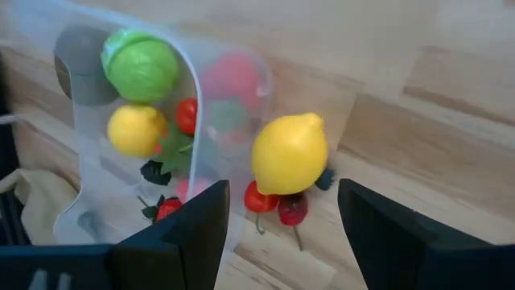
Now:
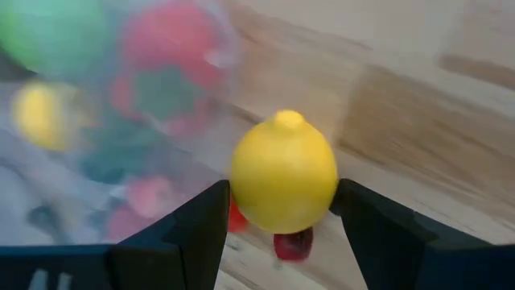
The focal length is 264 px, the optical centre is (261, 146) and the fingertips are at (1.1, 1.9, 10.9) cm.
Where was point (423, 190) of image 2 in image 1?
[399, 179]
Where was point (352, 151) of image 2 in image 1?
[347, 151]
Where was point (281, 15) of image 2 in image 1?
[301, 61]
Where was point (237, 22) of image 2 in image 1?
[272, 65]
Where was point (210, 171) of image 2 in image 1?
[244, 174]
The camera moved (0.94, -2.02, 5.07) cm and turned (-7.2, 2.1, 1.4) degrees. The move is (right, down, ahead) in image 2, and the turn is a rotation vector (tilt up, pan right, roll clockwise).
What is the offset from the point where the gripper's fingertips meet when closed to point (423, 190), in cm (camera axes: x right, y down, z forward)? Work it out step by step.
Same point in image 1: (399, 179)
Lens distortion: small
Without the rotation = (399, 179) rotated by (7.2, -2.1, -1.4) degrees = (386, 142)
Parallax in y = 142 - 190 = -48 px
Pixels from centre = 142 - 146 = -4 px
Depth = (focal length * move down - pixels from centre * move ahead) / parallax = (264 * (-2.02) - (-4) * 5.07) / (-48) = (-533.28 - (-20.28)) / (-48) = -513 / (-48) = 10.7 cm
Right of the camera = (x - centre x) * depth / focal length = (423 - 261) * 10.7 / 264 = 6.6 cm
Down from the camera = (y - centre y) * depth / focal length = (190 - 146) * 10.7 / 264 = 1.8 cm
From the fingertips = (right, down, depth) - fingertips = (6.6, 1.8, 10.7) - (1.1, 1.9, 10.9) = (5.5, -0.1, -0.2) cm
Would the fingertips close on that exact spot? no
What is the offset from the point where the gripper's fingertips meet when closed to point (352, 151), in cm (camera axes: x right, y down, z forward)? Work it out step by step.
Same point in image 1: (347, 151)
Lens distortion: small
Without the rotation = (347, 151) rotated by (7.2, -2.1, -1.4) degrees = (337, 116)
Parallax in y = 116 - 151 = -35 px
Pixels from centre = 116 - 146 = -30 px
Depth = (focal length * move down - pixels from centre * move ahead) / parallax = (264 * (-2.02) - (-30) * 5.07) / (-35) = (-533.28 - (-152.1)) / (-35) = -381.18 / (-35) = 10.9 cm
Right of the camera = (x - centre x) * depth / focal length = (352 - 261) * 10.9 / 264 = 3.8 cm
Down from the camera = (y - centre y) * depth / focal length = (151 - 146) * 10.9 / 264 = 0.2 cm
From the fingertips = (right, down, depth) - fingertips = (3.8, 0.2, 10.9) - (1.1, 1.9, 10.9) = (2.7, -1.7, 0.0) cm
Would the fingertips close on that exact spot? maybe
